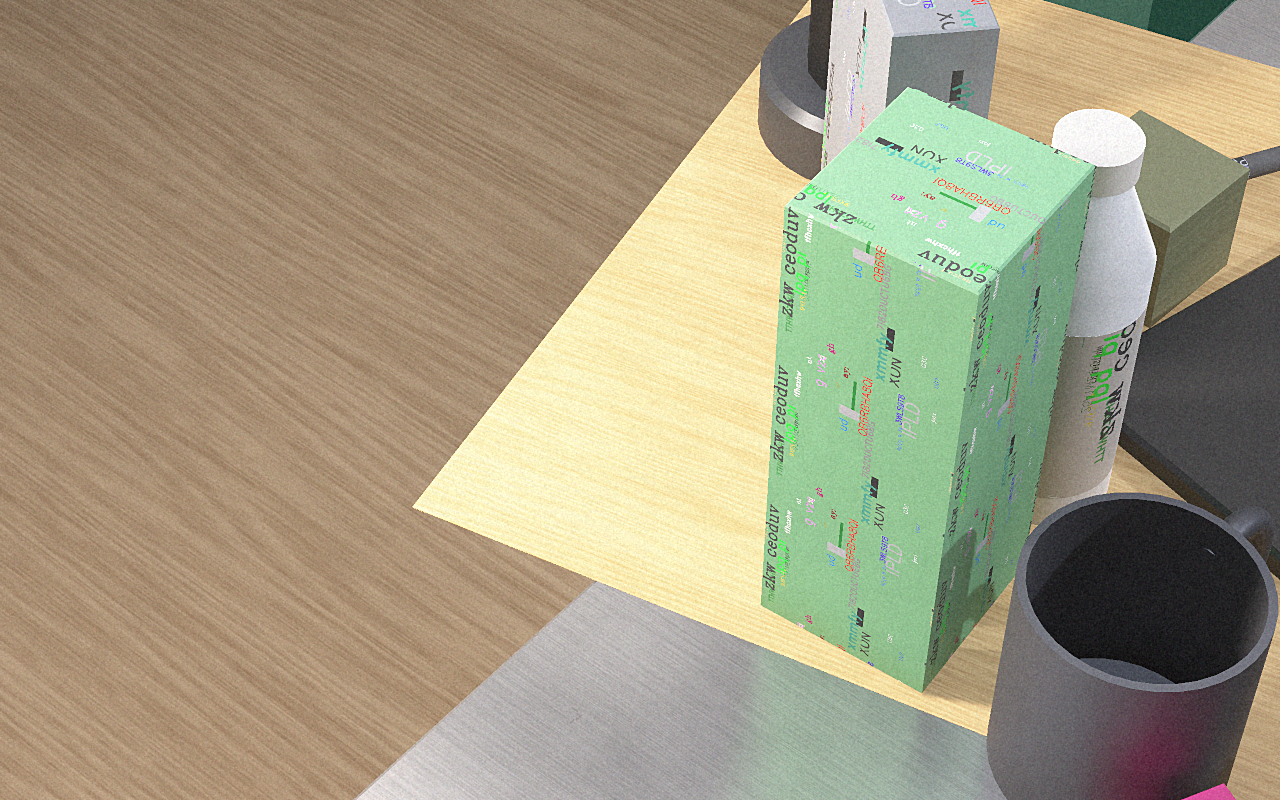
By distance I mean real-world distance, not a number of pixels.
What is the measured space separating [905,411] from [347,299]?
146.9 cm

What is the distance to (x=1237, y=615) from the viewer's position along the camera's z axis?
29.86 inches

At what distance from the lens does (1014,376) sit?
73.9cm

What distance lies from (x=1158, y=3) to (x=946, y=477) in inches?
72.04

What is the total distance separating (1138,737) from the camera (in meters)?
0.72

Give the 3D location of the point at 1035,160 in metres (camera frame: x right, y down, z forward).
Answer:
(0.121, -0.073, 0.716)

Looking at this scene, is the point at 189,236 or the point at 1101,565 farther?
the point at 189,236

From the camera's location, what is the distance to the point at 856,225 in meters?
0.69

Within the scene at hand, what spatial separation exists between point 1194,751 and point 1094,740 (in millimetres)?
32

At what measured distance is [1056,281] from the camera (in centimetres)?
73.3

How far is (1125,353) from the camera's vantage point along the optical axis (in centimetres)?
81.0

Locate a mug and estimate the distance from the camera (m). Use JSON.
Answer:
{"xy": [1137, 624], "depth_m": 0.800}

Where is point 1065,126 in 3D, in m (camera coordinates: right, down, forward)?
(0.140, -0.090, 0.771)

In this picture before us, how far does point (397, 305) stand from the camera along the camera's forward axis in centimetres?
214.3

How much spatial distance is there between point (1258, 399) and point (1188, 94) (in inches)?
7.99

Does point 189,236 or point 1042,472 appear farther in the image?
point 189,236

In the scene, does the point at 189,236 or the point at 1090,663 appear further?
the point at 189,236

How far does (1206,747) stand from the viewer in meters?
0.73
